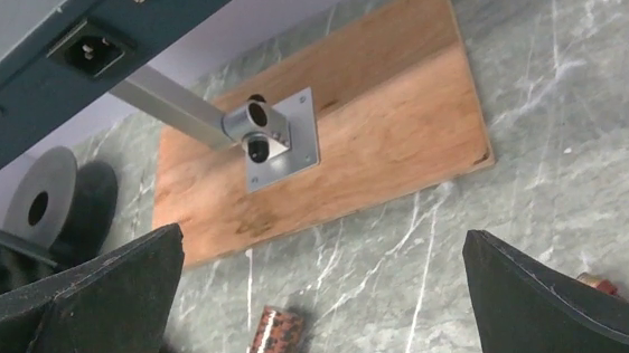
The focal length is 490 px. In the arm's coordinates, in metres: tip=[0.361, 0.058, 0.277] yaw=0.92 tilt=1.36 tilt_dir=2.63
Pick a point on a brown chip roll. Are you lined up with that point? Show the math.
Brown chip roll: at (280, 330)
Where the gripper would land if lowered vertically: (543, 335)
Gap right in the picture ≈ -0.216 m
Gap up in the picture ≈ 0.018 m
Picture right, in the arm's axes = (cos(yaw), sin(yaw)) = (cos(0.92), sin(0.92)) = (0.606, 0.796)
Picture up, in the arm's axes = (-sin(yaw), cos(yaw)) = (-0.796, 0.606)
Move = gap right × picture right + gap up × picture up = -0.216 × (0.606, 0.796) + 0.018 × (-0.796, 0.606) = (-0.145, -0.161) m
Target = tip + move = (0.361, 0.058) + (-0.145, -0.161) = (0.216, -0.103) m
Distance to move = √((-0.145)² + (-0.161)²) = 0.217 m
Lined up (within 0.02 m)? 0.217 ≥ 0.02, so no
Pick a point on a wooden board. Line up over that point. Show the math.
Wooden board: at (385, 73)
Where the gripper would land if lowered vertically: (543, 335)
Gap right in the picture ≈ -0.104 m
Gap up in the picture ≈ 0.264 m
Picture right, in the arm's axes = (cos(yaw), sin(yaw)) = (cos(0.92), sin(0.92)) = (0.606, 0.796)
Picture up, in the arm's axes = (-sin(yaw), cos(yaw)) = (-0.796, 0.606)
Move = gap right × picture right + gap up × picture up = -0.104 × (0.606, 0.796) + 0.264 × (-0.796, 0.606) = (-0.273, 0.077) m
Target = tip + move = (0.361, 0.058) + (-0.273, 0.077) = (0.088, 0.135) m
Distance to move = √((-0.273)² + 0.077²) = 0.284 m
Lined up before the move (within 0.02 m)? 0.284 ≥ 0.02, so no
